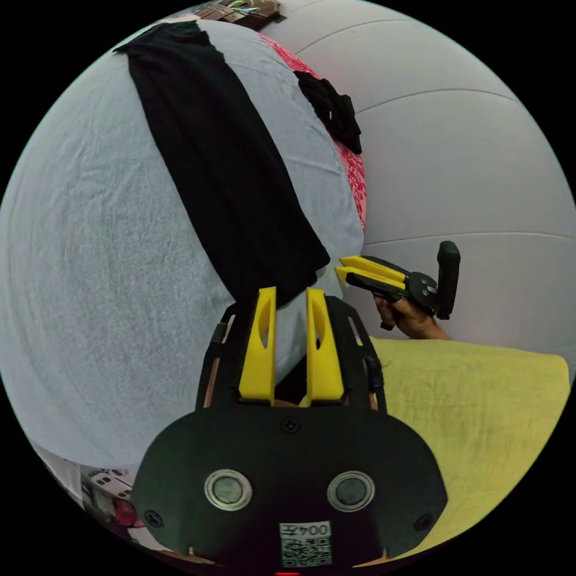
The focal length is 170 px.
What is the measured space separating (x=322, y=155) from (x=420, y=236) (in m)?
0.621

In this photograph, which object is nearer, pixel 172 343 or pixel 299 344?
pixel 172 343

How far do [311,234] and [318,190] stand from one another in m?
0.139

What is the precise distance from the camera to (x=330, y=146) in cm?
37.9

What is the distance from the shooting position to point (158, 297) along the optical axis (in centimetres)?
14.5

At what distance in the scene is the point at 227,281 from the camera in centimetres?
19.9

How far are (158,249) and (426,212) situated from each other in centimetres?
93.5

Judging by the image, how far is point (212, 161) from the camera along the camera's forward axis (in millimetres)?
171

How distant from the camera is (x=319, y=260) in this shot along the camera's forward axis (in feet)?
0.999

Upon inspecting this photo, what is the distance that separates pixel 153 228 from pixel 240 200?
0.119 meters

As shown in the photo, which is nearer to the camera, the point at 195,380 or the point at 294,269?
the point at 195,380

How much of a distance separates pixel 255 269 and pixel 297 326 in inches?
4.87

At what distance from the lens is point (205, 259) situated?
0.182 metres

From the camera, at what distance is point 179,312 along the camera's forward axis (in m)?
0.161

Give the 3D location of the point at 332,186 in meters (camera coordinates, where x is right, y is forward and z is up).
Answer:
(0.104, 0.371, 0.272)

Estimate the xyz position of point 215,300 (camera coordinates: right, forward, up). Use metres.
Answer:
(-0.093, 0.190, -0.008)

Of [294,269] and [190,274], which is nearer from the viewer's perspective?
[190,274]

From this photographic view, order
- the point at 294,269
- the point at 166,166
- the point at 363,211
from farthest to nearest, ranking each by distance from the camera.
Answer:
the point at 363,211, the point at 294,269, the point at 166,166

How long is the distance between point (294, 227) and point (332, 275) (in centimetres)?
14.1

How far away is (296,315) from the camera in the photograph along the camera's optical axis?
11.09 inches

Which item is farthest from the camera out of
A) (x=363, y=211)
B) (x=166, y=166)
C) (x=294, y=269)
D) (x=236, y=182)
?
(x=363, y=211)

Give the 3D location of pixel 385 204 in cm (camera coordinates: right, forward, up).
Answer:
(46.0, 68.3, 44.0)

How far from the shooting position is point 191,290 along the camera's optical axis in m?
0.170
